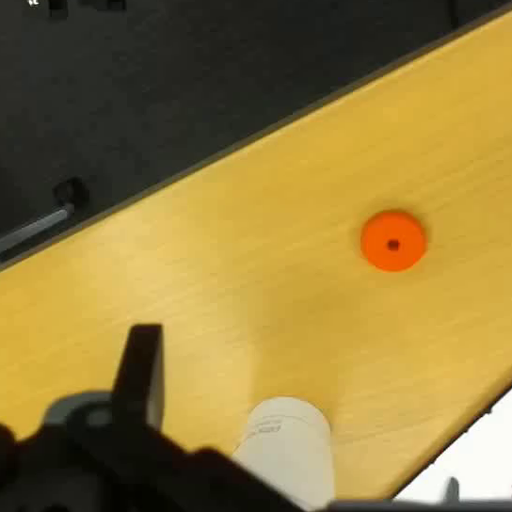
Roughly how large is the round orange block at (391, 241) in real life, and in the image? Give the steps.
True size ≈ 3.7 cm
Edges: (360, 241), (425, 241)
Size in the image = 425 - 360 = 65 px
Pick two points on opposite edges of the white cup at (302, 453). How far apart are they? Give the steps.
True size ≈ 6.9 cm
Edges: (249, 416), (333, 475)
Size in the image = sqrt((333 - 249)^2 + (475 - 416)^2) = 103 px
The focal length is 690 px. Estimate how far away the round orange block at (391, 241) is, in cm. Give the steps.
Distance from the camera = focal length * true size / size in the image = 690 * 3.7 / 65 = 39.3 cm
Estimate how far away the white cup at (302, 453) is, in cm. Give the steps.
Distance from the camera = focal length * true size / size in the image = 690 * 6.9 / 103 = 46.2 cm
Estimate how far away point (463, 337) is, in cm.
43.6
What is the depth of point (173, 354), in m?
0.490
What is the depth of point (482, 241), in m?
0.407
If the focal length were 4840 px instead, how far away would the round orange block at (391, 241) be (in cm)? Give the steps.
Distance from the camera = focal length * true size / size in the image = 4840 * 3.7 / 65 = 275.5 cm
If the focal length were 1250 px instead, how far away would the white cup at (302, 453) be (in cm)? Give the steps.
Distance from the camera = focal length * true size / size in the image = 1250 * 6.9 / 103 = 83.7 cm
